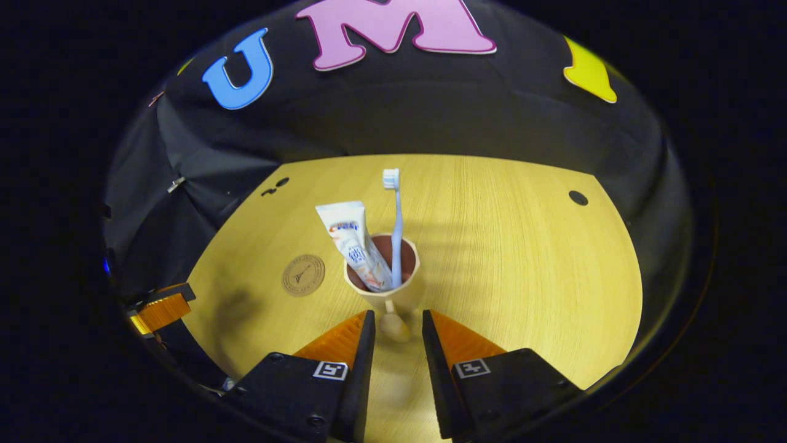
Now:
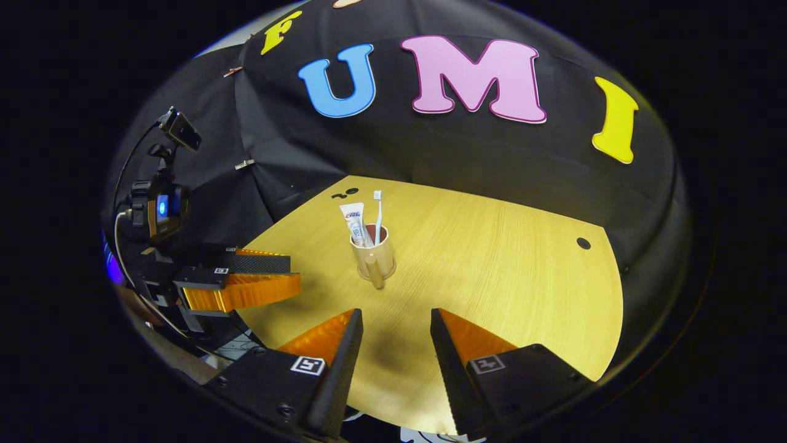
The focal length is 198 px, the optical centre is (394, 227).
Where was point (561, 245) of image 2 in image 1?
[550, 203]
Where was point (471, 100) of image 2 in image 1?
[387, 40]
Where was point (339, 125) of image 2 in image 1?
[252, 114]
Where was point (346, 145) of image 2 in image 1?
[264, 133]
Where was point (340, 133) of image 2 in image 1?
[257, 123]
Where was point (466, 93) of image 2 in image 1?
[379, 34]
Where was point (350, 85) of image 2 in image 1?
[248, 71]
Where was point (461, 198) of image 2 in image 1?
[406, 163]
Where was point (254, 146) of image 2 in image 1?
[180, 162]
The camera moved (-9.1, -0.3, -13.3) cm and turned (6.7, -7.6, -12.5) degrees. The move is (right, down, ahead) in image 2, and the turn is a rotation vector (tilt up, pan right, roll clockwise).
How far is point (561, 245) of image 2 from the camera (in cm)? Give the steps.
Match in image 1: (550, 203)
Lens distortion: too large to triangulate
Depth ≈ 37.6 cm
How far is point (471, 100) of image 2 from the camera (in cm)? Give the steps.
Match in image 1: (387, 40)
Lens distortion: too large to triangulate
Depth ≈ 36.3 cm
